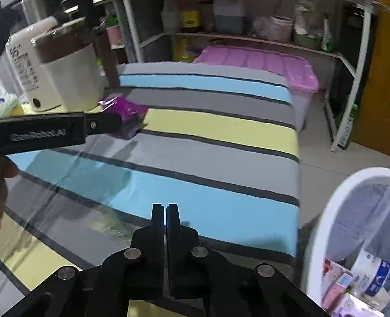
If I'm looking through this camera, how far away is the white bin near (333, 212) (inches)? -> I'd say 5.7in.
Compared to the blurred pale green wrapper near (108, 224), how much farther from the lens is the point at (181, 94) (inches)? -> About 5.3in.
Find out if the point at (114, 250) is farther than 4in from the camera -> Yes
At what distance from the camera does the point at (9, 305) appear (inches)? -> Approximately 3.5in.
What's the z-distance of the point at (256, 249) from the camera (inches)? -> Roughly 5.4in.
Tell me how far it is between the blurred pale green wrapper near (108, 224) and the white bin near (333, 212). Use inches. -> About 7.3in apart.
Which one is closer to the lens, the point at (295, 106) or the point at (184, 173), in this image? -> The point at (184, 173) is closest.
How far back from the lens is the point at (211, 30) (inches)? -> Looks like 39.3in.
